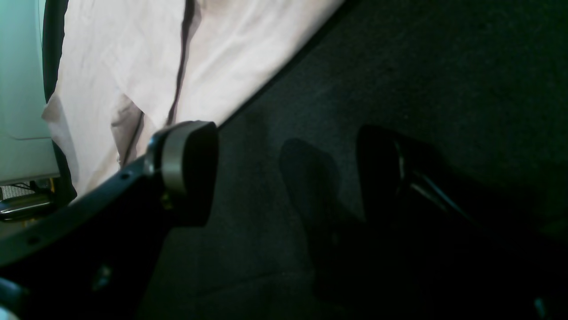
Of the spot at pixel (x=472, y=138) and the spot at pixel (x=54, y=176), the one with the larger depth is the spot at pixel (x=54, y=176).
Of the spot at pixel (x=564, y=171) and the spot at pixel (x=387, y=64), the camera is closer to the spot at pixel (x=564, y=171).
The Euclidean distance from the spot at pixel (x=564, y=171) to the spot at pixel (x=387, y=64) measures 2.7 inches.
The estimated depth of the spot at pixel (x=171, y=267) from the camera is 10.6 inches.
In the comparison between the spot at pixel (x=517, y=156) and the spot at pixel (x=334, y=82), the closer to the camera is the spot at pixel (x=517, y=156).
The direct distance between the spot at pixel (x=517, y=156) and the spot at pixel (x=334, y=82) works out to 3.0 inches.
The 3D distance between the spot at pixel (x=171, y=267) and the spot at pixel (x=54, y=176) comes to 20.9 inches.
